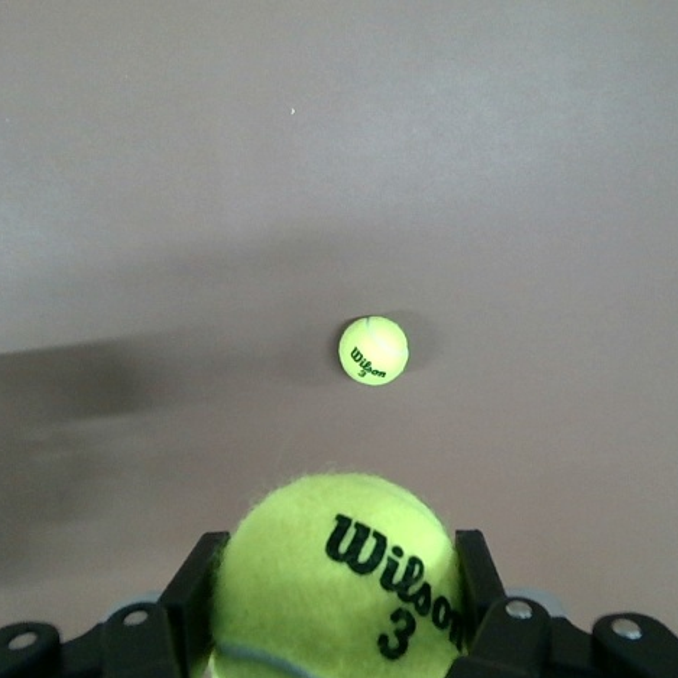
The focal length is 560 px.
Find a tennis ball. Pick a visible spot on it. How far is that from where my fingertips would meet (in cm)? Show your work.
Where the fingertips would meet: pixel (342, 553), depth ≈ 16.4 cm
Tennis ball: pixel (339, 599), depth ≈ 11.4 cm
Forward = object depth − fingertip depth = 11.4 − 16.4 = -5.0 cm
Right of the fingertips ≈ 0.3 cm
Down from the fingertips ≈ -0.8 cm
Straight-line distance = √(forward² + right² + down²) = √((-5.0)² + 0.3² + (-0.8)²) = 5.1 cm
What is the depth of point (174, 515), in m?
0.631
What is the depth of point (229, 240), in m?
0.552
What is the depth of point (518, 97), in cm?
52.7
